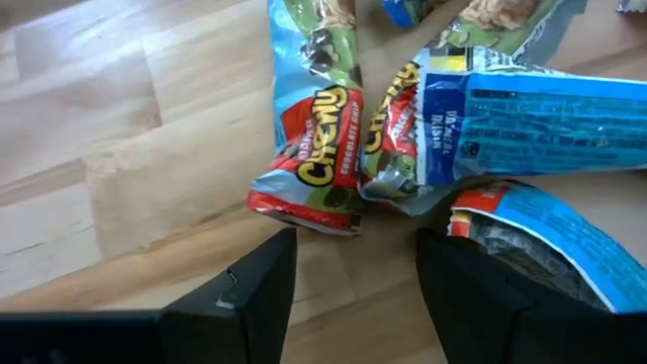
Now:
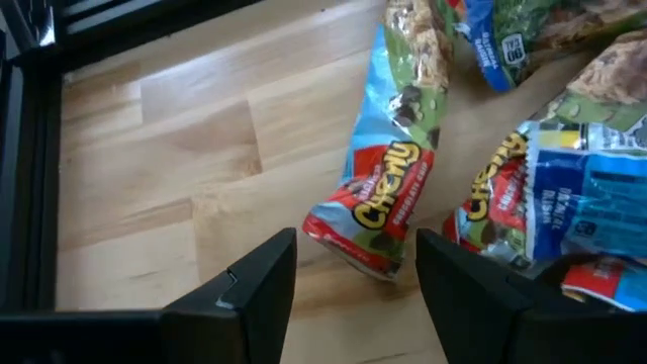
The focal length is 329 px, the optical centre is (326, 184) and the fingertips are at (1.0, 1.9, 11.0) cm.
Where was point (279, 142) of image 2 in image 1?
[182, 91]
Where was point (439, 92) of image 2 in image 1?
[348, 29]
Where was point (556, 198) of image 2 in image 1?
[444, 122]
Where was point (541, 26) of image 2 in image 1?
out of view
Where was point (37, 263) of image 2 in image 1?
out of view
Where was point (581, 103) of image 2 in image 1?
[470, 30]
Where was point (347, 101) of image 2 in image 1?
[257, 44]
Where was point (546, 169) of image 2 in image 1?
[431, 92]
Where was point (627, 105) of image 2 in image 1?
[510, 31]
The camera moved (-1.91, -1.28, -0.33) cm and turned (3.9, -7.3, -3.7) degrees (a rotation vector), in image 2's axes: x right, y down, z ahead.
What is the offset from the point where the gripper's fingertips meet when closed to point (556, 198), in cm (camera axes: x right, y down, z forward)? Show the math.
Match in image 1: (444, 122)
Lens distortion: small
Corrected for the turn = (444, 122) rotated by (-3.9, 7.3, 3.7) degrees = (496, 152)
Shift in x = 496 - 556 = -60 px
Pixels from centre = 496 - 326 = 170 px
Depth = (focal length * move right - pixels from centre * move ahead) / shift = (329 * (-1.91) - 170 * (-0.33)) / (-60) = (-628.39 - (-56.1)) / (-60) = -572.29 / (-60) = 9.5 cm
Right of the camera = (x - centre x) * depth / focal length = (556 - 326) * 9.5 / 329 = 6.6 cm
Down from the camera = (y - centre y) * depth / focal length = (198 - 184) * 9.5 / 329 = 0.4 cm
Offset = (right, down, depth) - fingertips = (6.6, 0.4, 9.5) - (1.0, 1.9, 11.0) = (5.6, -1.5, -1.5) cm
Between the fingers? no
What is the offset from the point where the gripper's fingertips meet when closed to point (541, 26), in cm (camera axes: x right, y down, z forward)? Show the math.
Match in image 1: out of view, so can't triangulate
Estimated depth: about 11.8 cm
Right of the camera: about 7.8 cm
Down from the camera: about -5.8 cm
Offset = (right, down, depth) - fingertips = (7.8, -5.8, 11.8) - (1.0, 1.9, 11.0) = (6.8, -7.7, 0.8) cm
Between the fingers? no
